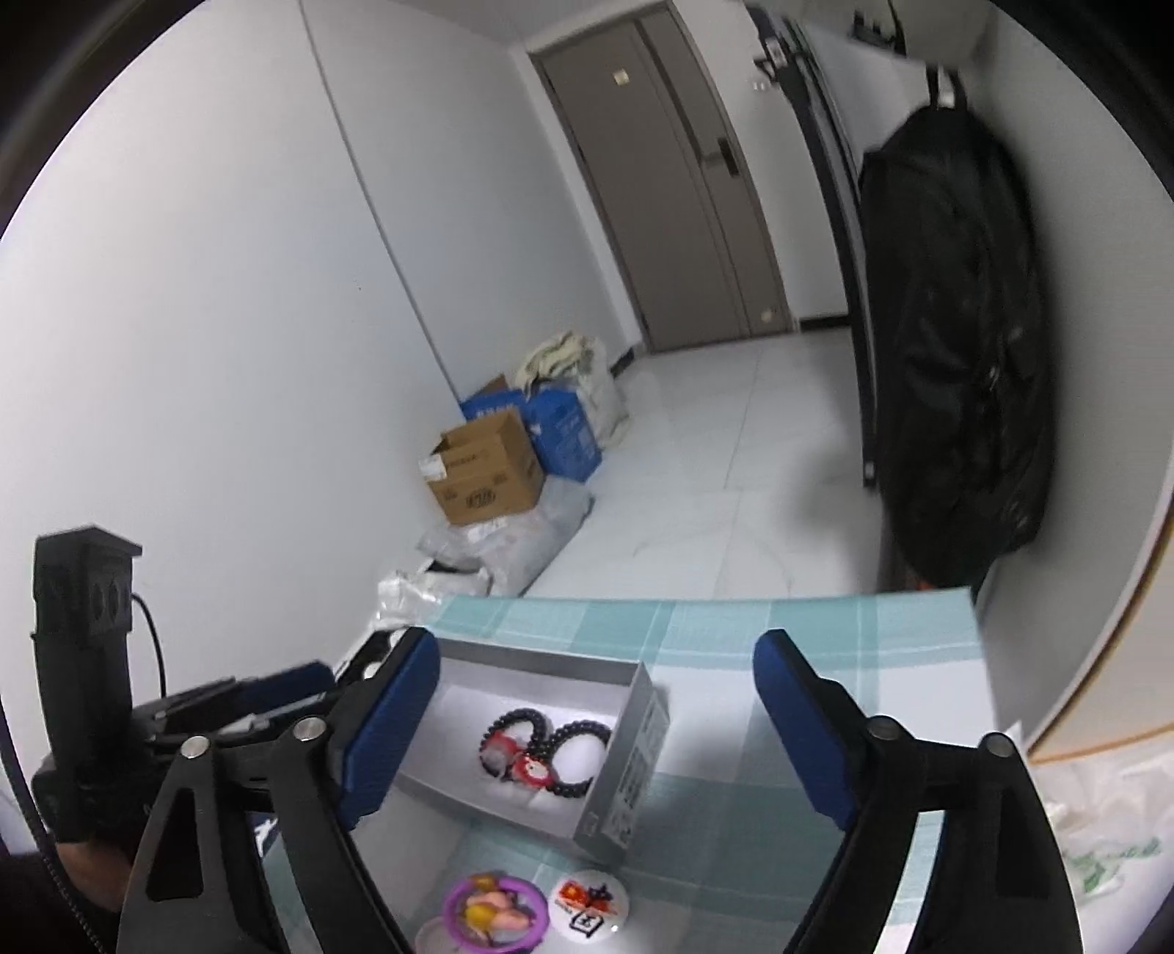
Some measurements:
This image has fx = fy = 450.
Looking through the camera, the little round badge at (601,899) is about 156 millimetres away.
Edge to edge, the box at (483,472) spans 292 millimetres.
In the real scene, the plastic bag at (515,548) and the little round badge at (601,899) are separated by 947 millimetres, point to point.
